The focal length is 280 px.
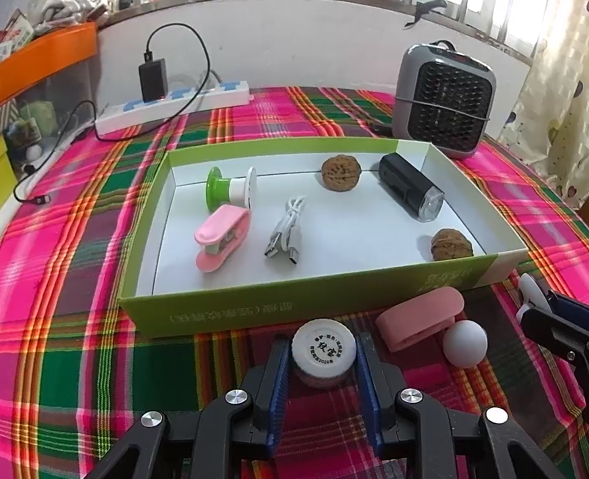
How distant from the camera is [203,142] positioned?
0.968 feet

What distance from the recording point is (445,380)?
0.388ft

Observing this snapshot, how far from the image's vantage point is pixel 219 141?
0.296 metres

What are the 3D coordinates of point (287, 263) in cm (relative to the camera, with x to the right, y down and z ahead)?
(-0.4, 1.4, 17.2)

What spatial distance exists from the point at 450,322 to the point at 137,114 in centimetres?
45.8

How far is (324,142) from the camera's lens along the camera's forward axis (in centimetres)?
22.7

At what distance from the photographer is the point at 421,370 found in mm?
123

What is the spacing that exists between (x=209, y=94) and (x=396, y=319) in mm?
399

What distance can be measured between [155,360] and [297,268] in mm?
97

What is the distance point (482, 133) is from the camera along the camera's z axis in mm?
269

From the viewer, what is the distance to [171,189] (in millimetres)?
214

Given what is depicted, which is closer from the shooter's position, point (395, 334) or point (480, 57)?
point (395, 334)

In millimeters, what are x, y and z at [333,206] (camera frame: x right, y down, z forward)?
(29, -25, 214)

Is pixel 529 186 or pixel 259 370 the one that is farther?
pixel 529 186

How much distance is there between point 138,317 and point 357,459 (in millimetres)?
117

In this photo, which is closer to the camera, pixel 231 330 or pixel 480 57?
pixel 231 330

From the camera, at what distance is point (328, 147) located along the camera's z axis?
9.09 inches

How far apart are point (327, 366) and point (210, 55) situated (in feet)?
1.912

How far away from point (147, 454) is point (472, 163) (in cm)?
40.2

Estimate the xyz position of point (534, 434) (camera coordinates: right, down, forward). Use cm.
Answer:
(13.2, 10.5, 8.6)

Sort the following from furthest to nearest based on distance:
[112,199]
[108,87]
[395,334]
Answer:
[108,87]
[112,199]
[395,334]

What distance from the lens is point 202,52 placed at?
0.457 metres

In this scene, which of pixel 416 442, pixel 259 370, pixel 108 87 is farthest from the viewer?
pixel 108 87
